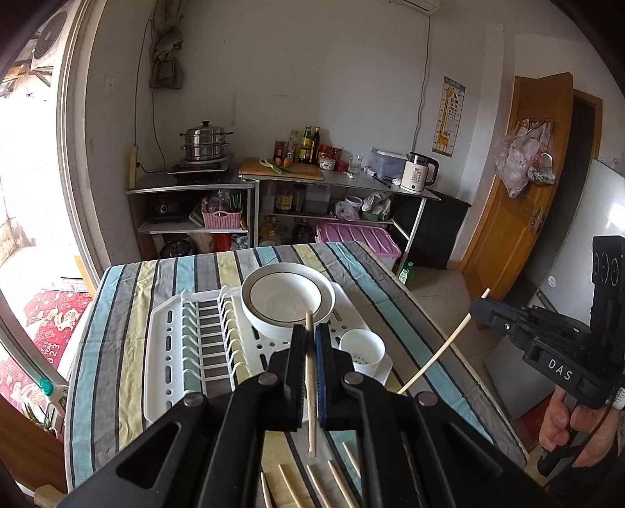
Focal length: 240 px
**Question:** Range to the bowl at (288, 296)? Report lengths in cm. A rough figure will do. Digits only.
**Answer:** 42

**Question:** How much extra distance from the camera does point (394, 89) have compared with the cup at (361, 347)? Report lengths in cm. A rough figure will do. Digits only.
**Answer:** 92

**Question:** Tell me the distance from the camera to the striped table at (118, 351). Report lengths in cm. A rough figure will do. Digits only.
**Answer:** 31

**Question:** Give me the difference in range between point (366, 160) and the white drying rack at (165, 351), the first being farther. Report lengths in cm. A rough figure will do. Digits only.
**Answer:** 123

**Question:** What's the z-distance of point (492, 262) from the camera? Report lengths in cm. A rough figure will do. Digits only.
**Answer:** 145

